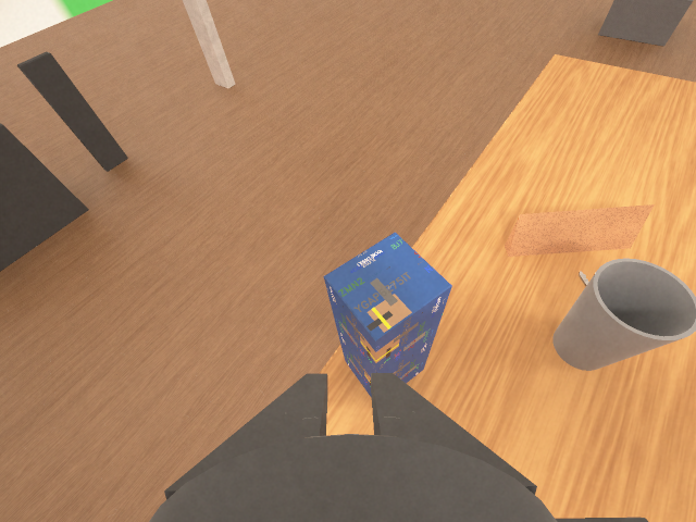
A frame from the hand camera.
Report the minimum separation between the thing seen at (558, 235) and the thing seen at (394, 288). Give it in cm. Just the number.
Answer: 17
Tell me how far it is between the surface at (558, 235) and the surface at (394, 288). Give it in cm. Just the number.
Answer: 27
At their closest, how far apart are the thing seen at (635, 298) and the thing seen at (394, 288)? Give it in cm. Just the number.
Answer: 12
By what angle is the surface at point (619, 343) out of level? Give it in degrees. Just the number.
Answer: 84
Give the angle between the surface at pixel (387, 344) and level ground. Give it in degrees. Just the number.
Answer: 90
